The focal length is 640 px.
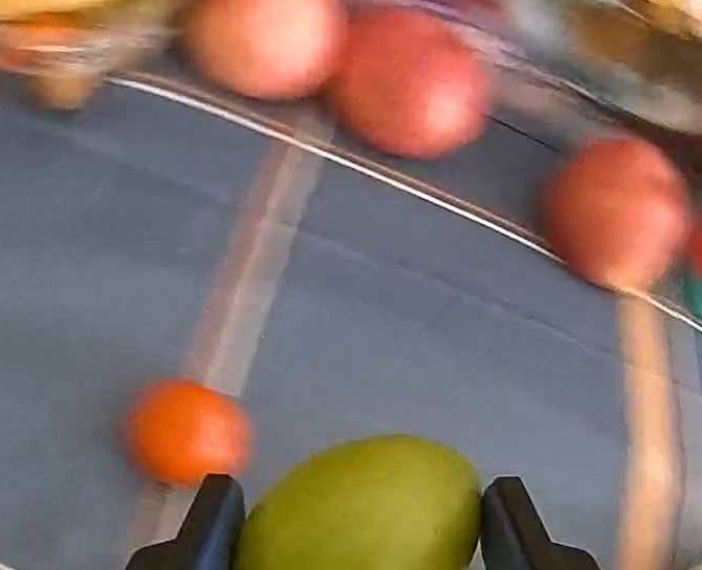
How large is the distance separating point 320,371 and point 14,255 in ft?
0.432

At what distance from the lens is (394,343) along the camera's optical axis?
0.269 m

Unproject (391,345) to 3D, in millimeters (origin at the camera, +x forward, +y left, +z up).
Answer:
(268, -17, -25)

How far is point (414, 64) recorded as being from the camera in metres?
0.290

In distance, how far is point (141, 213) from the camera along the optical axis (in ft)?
0.844

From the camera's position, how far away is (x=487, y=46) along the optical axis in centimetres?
34.3

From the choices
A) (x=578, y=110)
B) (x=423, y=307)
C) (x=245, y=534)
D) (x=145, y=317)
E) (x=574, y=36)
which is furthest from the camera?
(x=578, y=110)

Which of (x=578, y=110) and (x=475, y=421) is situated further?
(x=578, y=110)

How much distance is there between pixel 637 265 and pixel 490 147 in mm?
110

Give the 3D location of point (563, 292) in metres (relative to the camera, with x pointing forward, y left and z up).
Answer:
(0.319, -0.110, -0.003)

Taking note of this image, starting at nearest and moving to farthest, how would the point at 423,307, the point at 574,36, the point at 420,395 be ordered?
the point at 420,395
the point at 423,307
the point at 574,36

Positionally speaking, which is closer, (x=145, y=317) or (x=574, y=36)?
(x=145, y=317)

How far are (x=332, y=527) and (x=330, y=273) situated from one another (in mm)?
183

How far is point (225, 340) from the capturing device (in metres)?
0.244

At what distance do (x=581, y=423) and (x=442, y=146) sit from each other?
0.493ft

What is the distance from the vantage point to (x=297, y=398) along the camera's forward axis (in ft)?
0.797

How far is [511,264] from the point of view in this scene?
0.315m

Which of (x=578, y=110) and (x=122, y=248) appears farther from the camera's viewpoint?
(x=578, y=110)

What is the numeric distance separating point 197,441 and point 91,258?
92 mm

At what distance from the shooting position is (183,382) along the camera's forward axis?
208mm

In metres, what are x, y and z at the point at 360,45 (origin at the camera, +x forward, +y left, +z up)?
(0.296, -0.005, 0.116)

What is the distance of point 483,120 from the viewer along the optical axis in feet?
1.224

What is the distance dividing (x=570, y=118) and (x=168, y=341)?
272mm
